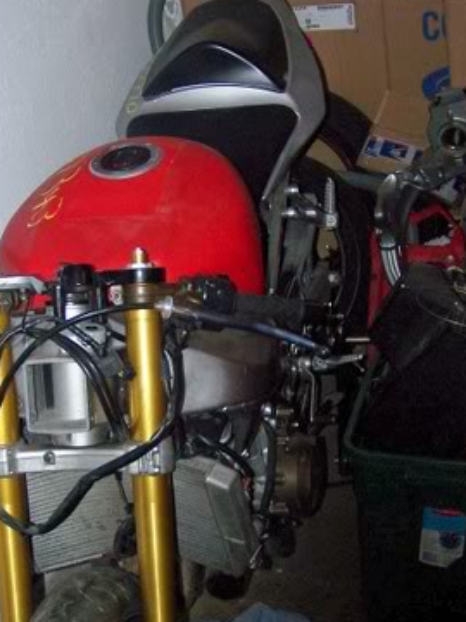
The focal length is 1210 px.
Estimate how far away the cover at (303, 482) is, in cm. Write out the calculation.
Edges: (304, 434), (298, 520)
True span: about 15.3 cm
Span in pixels = sqrt((304 - 298)^2 + (520 - 434)^2) = 86 px
Depth = focal length * true span / span in pixels = 1210 * 15.3 / 86 = 215.3 cm
